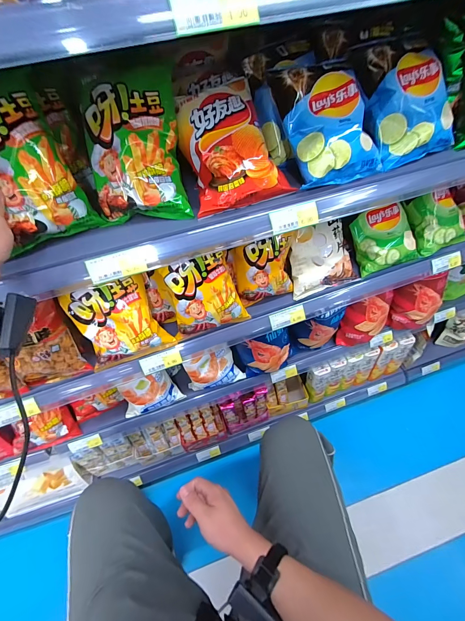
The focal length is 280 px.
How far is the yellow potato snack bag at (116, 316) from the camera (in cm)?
54.7
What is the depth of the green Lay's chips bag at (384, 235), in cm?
66.6
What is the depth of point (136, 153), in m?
0.408
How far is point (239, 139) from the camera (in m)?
0.433
